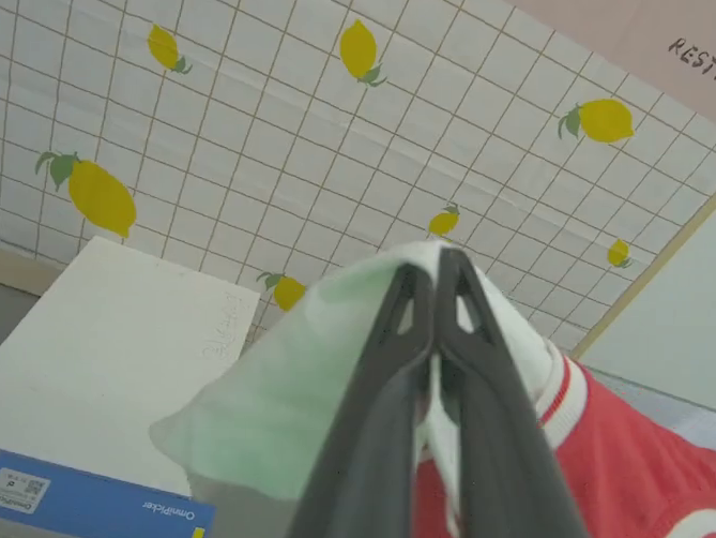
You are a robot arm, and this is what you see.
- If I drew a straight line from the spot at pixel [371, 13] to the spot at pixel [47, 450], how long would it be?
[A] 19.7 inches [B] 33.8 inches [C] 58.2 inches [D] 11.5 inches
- [A] 19.7 inches
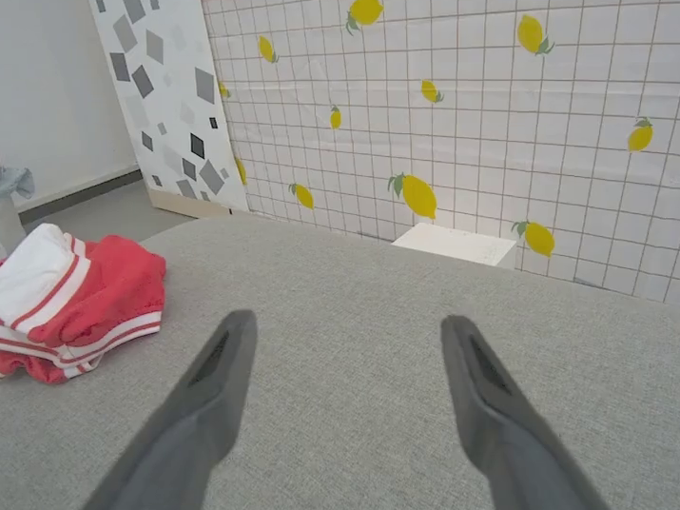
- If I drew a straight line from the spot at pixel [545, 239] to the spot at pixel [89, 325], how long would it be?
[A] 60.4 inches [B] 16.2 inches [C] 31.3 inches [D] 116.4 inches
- [C] 31.3 inches
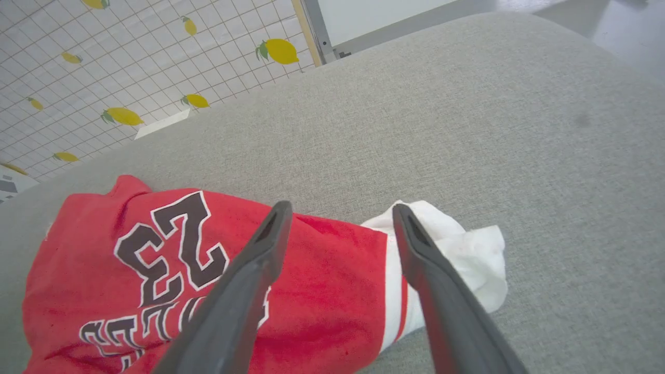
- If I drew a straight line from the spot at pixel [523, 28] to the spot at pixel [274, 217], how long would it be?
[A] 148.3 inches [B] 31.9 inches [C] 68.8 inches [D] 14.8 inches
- [D] 14.8 inches
